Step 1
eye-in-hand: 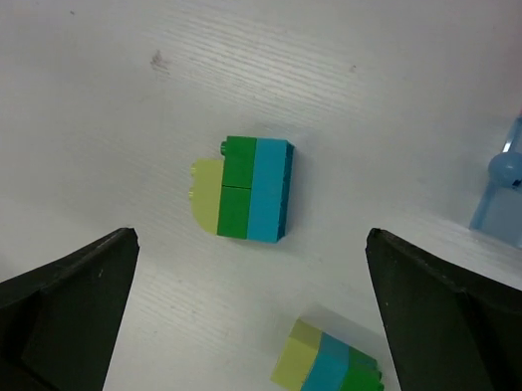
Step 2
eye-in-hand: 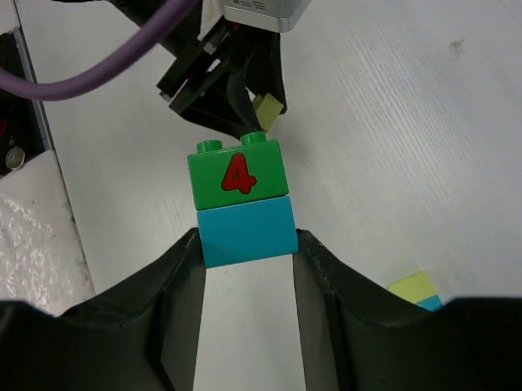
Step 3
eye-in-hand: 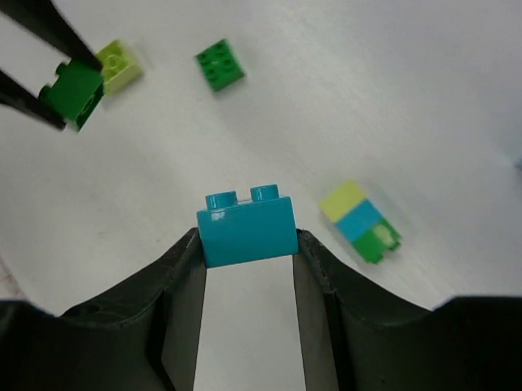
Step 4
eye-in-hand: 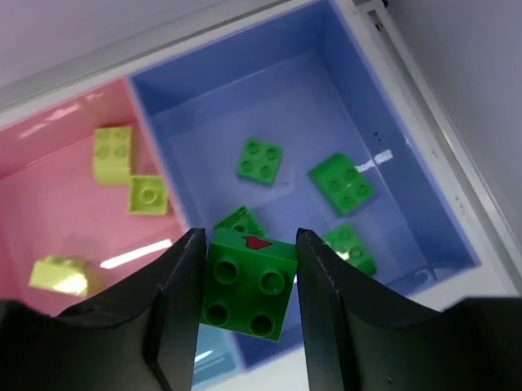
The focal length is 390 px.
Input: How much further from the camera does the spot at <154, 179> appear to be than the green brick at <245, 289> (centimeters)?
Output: 18.7 cm
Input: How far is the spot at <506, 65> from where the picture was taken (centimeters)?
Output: 29.8 cm
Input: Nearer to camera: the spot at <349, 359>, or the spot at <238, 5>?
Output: the spot at <349, 359>
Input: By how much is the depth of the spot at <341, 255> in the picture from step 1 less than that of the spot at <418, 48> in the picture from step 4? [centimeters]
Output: 12.5 cm
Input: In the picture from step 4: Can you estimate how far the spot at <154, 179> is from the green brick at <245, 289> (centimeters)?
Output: 20.9 cm
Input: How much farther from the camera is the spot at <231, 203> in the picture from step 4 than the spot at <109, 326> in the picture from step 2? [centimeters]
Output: 28.3 cm
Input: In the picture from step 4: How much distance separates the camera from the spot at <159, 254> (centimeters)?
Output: 32.8 cm
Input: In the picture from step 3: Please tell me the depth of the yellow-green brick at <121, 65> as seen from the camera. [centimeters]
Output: 34.7 cm
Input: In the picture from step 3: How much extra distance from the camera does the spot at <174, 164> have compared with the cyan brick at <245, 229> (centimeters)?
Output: 22.5 cm
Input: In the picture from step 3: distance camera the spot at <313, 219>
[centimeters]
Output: 32.9 cm
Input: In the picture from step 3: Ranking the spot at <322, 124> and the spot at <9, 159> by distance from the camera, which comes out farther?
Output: the spot at <9, 159>
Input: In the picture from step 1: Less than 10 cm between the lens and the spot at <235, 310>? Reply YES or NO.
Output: NO
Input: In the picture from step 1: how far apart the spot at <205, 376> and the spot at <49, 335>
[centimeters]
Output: 22.0 cm
